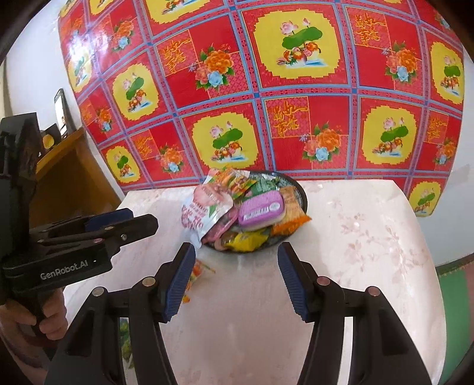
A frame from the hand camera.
[request] Please compare the dark plate and the purple tin and say which is nearer to the camera. Return JSON.
[reply] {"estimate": "purple tin"}
[request] Could you tell me the width of the purple tin? I need it in centimetres. Return JSON.
[reply] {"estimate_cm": 5.8}
[request] So how far is the dark plate located at x=302, y=192 from the purple tin located at x=260, y=212? I need it in centimetres. Return JSON.
[reply] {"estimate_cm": 8.7}
